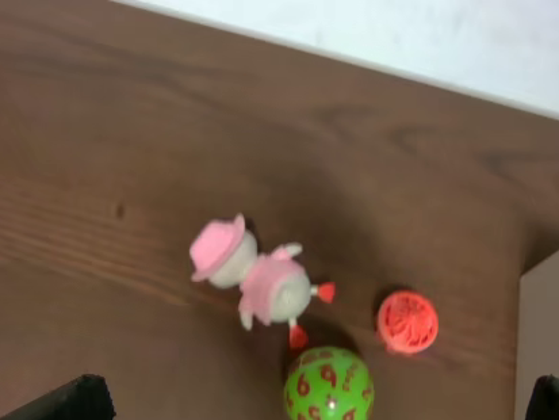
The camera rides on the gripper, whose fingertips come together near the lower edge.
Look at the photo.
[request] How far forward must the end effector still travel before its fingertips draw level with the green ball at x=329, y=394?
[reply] The green ball at x=329, y=394 is 15.1 cm ahead.
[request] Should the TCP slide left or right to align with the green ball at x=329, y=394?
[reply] Right.
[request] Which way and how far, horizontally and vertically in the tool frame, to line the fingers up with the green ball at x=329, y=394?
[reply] The gripper should go 1.2 cm right and 14.9 cm down.
